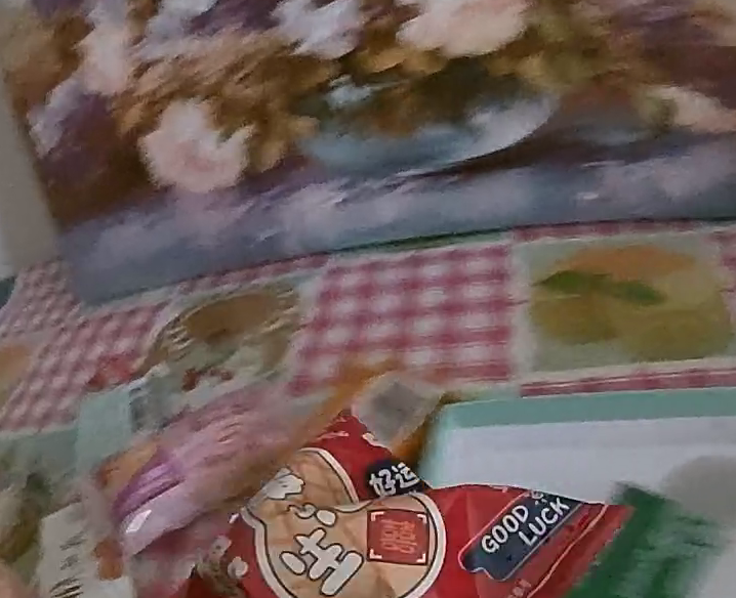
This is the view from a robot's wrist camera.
The range from the camera to point (109, 466) is 27.4 cm.
Along the camera's viewing axis, point (629, 40) is 33.5 cm out.
The vector from point (360, 33) to point (522, 16) has a length of 9.8 cm.
Measured from the camera, point (449, 333) is 33.5 cm away.
Of point (360, 33) and point (194, 541), the one in front from the camera's view is point (194, 541).
